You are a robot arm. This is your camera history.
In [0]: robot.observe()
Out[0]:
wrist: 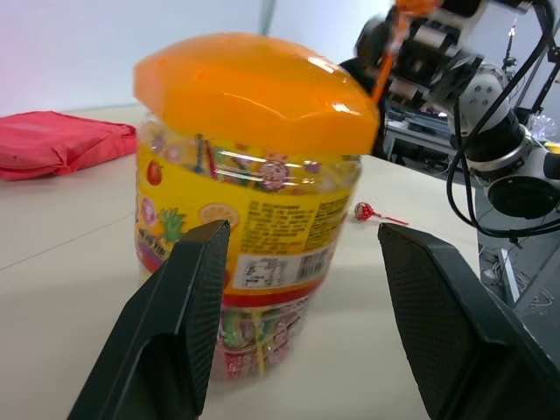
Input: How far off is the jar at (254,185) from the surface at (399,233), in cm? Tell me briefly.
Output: My estimate is 7.9 centimetres.
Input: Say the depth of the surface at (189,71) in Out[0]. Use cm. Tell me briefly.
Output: I'd say 15.4 centimetres.
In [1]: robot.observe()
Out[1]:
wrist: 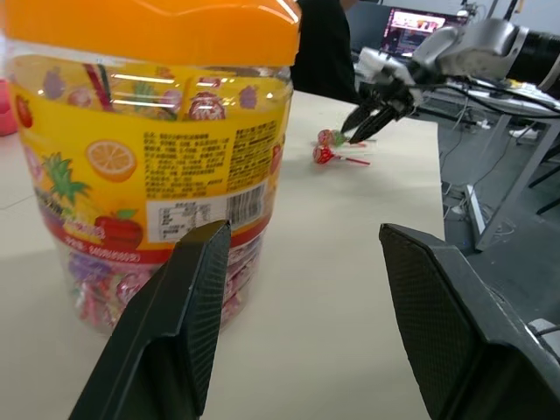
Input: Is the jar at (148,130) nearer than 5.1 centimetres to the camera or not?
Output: No.
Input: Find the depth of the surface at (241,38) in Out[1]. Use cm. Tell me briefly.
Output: Close to 12.5 centimetres.
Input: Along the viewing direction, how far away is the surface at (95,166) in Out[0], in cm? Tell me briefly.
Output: That's 46.5 centimetres.
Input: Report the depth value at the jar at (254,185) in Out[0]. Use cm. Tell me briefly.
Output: Around 15.4 centimetres.
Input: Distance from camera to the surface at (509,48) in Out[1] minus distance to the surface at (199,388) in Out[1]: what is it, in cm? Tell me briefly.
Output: Around 32.3 centimetres, I think.
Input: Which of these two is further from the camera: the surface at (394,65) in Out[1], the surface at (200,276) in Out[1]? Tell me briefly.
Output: The surface at (394,65) in Out[1], it's more distant.
